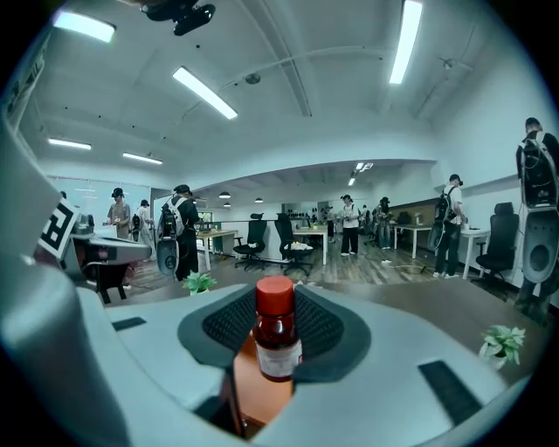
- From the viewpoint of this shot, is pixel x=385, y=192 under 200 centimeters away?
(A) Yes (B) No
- B
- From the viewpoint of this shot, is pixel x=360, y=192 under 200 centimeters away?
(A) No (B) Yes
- A
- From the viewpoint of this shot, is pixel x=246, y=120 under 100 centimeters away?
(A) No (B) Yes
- A
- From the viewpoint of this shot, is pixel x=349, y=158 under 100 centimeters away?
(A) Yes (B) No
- B
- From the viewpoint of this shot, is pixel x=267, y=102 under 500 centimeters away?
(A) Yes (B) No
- A
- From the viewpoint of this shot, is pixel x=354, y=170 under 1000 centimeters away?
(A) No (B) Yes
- B
